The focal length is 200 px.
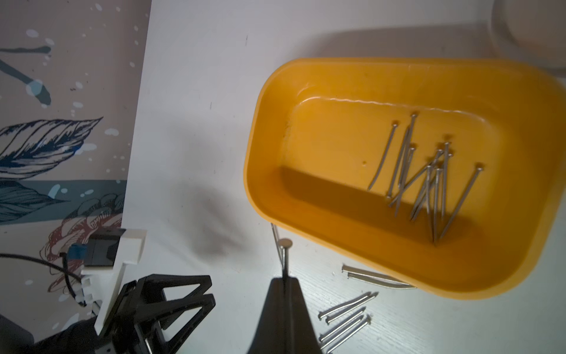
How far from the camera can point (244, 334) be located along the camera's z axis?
30.7cm

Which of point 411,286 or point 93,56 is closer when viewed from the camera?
point 411,286

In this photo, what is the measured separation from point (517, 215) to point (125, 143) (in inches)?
26.54

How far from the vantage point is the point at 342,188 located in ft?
0.800

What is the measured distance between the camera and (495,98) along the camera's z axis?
0.162 metres

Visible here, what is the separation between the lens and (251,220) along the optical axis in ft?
0.998

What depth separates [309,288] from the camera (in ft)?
0.858

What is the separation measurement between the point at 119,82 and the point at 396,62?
1.849 ft

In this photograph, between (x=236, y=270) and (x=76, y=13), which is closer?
(x=236, y=270)

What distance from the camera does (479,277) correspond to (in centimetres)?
15.0

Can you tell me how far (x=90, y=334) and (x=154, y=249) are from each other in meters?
0.237

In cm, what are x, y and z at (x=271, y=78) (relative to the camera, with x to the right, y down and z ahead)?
(-1.3, -9.8, 21.6)

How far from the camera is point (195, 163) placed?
1.188ft

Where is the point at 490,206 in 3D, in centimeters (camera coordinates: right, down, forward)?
(18.9, 2.7, 18.2)

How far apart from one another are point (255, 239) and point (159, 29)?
453mm

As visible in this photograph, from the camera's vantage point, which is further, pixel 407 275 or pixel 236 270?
pixel 236 270

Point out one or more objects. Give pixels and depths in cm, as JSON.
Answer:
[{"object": "storage box", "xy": [305, 91], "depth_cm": 24.9}]

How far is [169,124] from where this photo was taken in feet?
1.311
